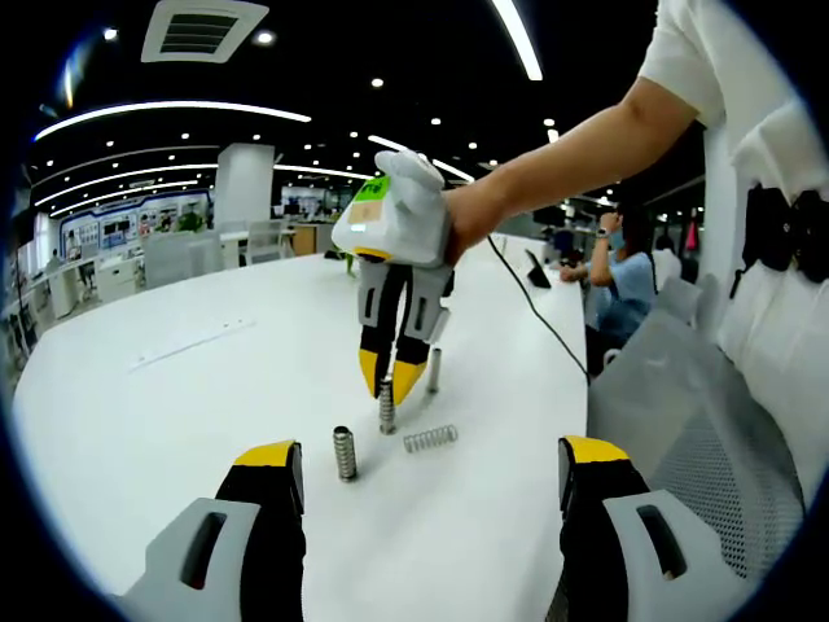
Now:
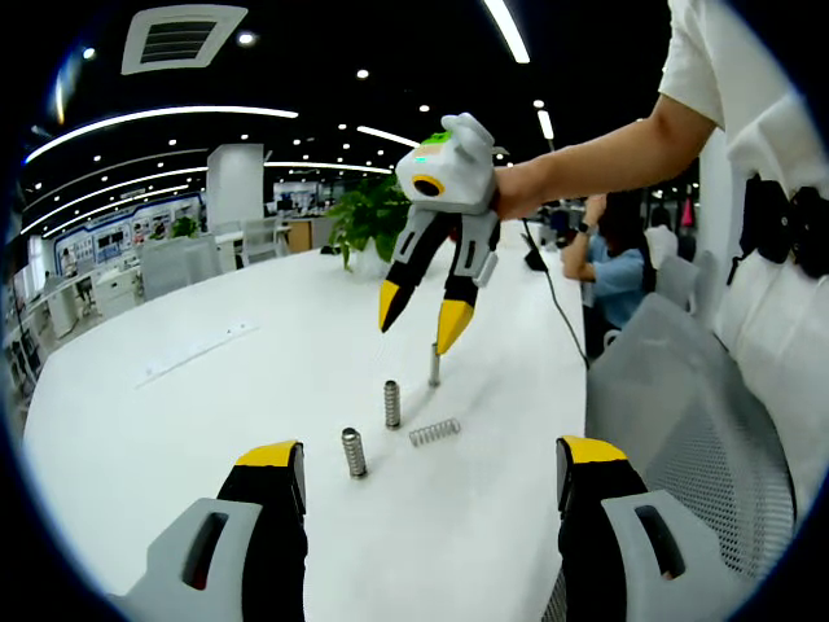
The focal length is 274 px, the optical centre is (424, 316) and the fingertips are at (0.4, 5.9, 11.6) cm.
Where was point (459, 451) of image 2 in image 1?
[455, 458]
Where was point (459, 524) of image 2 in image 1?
[454, 529]
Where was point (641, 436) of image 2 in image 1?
[643, 449]
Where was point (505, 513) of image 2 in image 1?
[501, 522]
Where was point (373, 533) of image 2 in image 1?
[363, 537]
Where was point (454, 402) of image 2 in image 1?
[451, 409]
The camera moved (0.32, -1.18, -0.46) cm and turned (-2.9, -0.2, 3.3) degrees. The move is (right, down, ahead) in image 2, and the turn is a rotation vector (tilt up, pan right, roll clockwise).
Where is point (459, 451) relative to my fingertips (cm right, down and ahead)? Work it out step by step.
Same point in image 1: (455, 458)
Lens distortion: too large to triangulate
Depth by eye ≈ 24.7 cm
Right of the camera ≈ 3.4 cm
Down from the camera ≈ 13.5 cm
Offset = (right, down, depth) − fingertips = (3.4, 13.5, 24.7) − (0.4, 5.9, 11.6) = (3.0, 7.6, 13.1) cm
Between the fingers? no
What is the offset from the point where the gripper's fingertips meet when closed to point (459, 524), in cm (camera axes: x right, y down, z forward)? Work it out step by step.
Same point in image 1: (454, 529)
Lens distortion: too large to triangulate
Depth by eye ≈ 17.3 cm
Right of the camera ≈ 2.8 cm
Down from the camera ≈ 16.8 cm
Offset = (right, down, depth) − fingertips = (2.8, 16.8, 17.3) − (0.4, 5.9, 11.6) = (2.4, 10.9, 5.7) cm
Between the fingers? no
